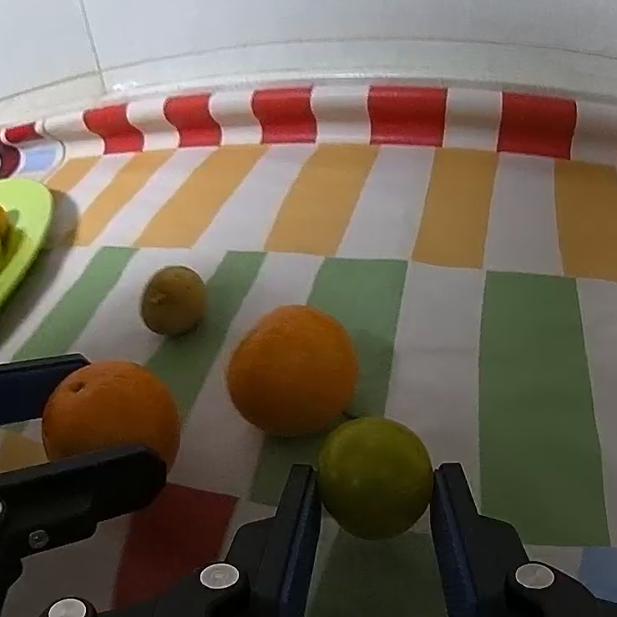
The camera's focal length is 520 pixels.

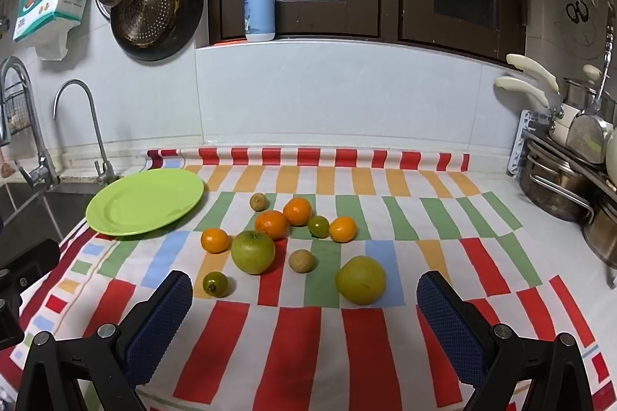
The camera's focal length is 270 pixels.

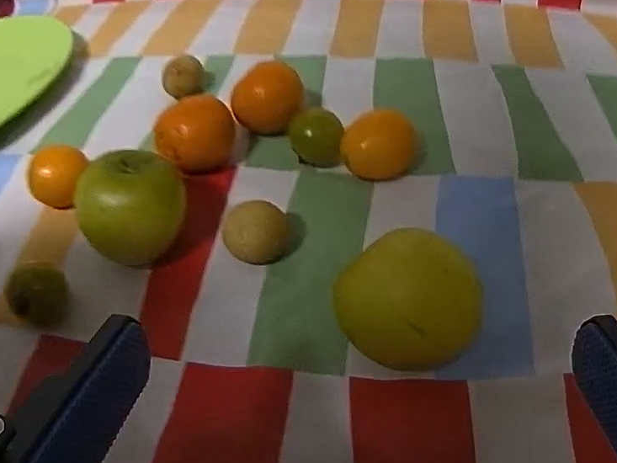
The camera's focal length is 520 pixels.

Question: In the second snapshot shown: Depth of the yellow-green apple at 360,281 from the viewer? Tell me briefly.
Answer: About 0.244 m from the camera.

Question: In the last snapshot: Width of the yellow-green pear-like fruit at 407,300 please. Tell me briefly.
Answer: Just about 0.048 m.

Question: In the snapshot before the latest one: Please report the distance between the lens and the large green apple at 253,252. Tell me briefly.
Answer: It's 0.279 m away.

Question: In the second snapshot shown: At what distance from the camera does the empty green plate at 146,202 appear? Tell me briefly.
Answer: The empty green plate at 146,202 sits about 0.417 m away.

